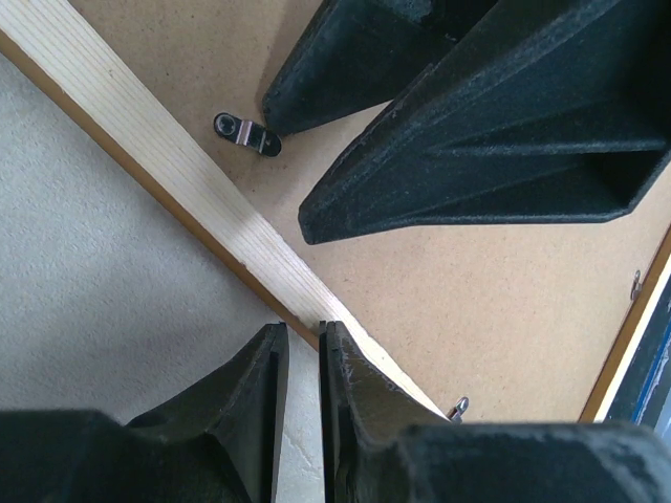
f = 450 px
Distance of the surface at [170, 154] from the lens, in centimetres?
11.3cm
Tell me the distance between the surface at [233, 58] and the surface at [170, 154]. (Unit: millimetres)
39mm
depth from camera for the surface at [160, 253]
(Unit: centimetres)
13.4cm
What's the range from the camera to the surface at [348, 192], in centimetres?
9.5cm
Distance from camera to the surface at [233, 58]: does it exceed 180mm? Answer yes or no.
No
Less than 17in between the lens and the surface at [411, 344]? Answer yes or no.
Yes
